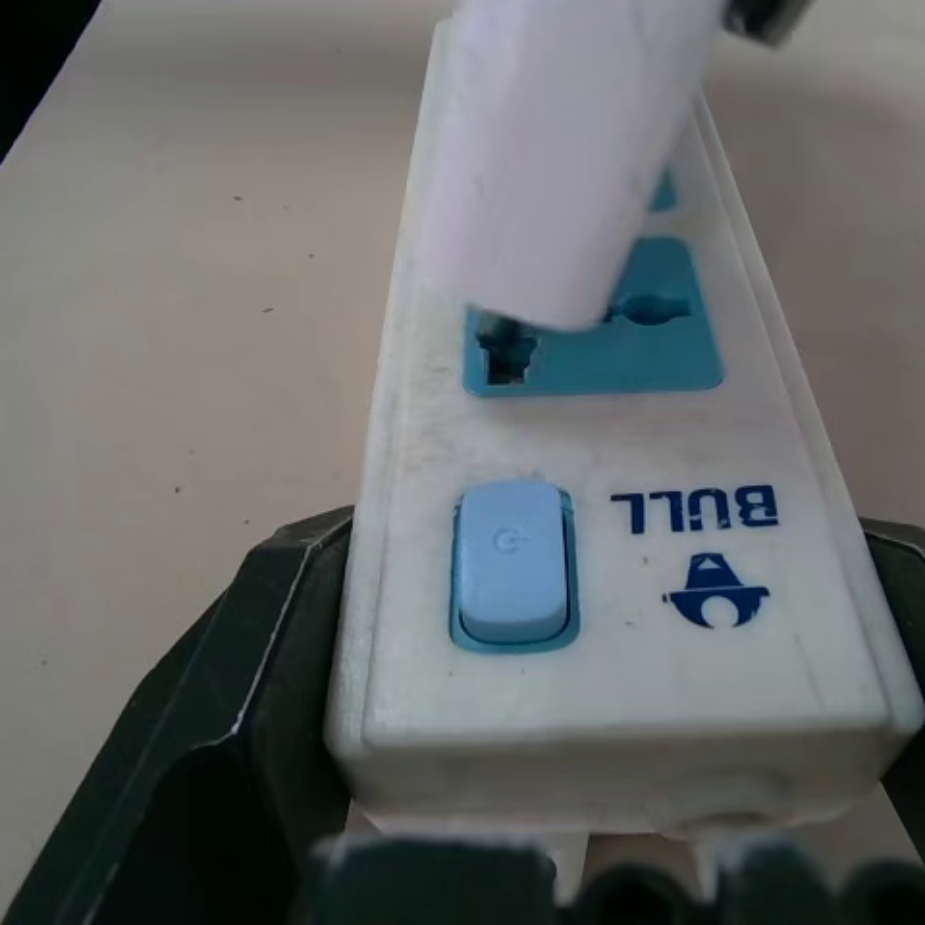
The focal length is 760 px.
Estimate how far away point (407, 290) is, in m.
0.107
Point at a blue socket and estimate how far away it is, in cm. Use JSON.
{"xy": [596, 342], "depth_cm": 9.7}
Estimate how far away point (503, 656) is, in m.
0.072
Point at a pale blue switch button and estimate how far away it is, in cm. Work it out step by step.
Position in the image: (509, 563)
Edge pixels: (513, 480), (513, 650)
Apparent size = 650 - 480 = 170 px
True size: about 1.8 cm
Depth = focal length * true size / apparent size = 760 * 1.8 / 170 = 8.0 cm
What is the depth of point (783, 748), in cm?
6.9
